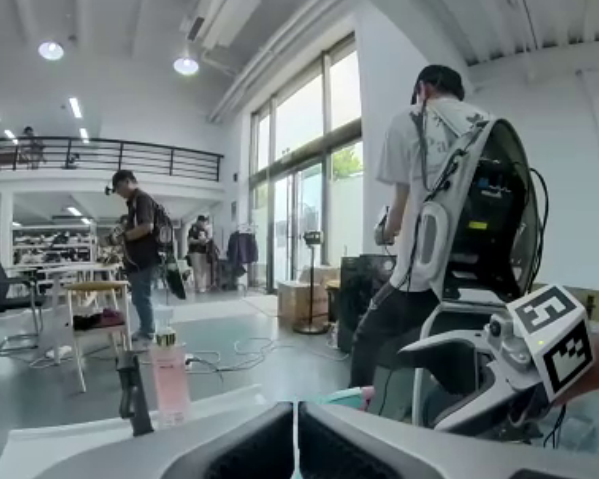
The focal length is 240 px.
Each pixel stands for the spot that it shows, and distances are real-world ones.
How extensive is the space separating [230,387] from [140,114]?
6.84 meters

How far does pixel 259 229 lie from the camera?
557.3cm

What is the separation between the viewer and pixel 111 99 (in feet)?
16.08

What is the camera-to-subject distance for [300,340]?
2.31 meters

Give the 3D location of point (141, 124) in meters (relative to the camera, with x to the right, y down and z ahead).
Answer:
(-3.928, -3.078, 5.379)

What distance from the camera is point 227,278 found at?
213.76 inches

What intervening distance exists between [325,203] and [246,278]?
277.2cm

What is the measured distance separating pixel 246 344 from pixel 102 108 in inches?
267.29

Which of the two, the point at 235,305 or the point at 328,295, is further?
the point at 235,305

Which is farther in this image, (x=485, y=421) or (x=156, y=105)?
(x=156, y=105)

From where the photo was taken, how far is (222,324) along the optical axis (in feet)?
8.94

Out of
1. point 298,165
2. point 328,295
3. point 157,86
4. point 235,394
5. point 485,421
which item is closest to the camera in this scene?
point 485,421

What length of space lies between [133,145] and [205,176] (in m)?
2.01

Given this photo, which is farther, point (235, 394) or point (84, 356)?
point (84, 356)

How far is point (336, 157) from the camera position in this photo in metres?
3.85

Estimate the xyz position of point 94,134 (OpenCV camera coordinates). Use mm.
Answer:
(-4955, -2835, 4784)

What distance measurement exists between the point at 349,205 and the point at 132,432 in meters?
3.61

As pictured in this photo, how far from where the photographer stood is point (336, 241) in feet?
12.45

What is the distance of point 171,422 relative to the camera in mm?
361

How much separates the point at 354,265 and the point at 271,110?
15.629 feet

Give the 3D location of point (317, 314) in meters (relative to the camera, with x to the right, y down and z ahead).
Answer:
(0.231, 0.935, 2.881)

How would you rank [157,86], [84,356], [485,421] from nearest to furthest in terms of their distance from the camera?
[485,421] < [84,356] < [157,86]

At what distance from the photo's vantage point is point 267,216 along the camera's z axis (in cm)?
526.7
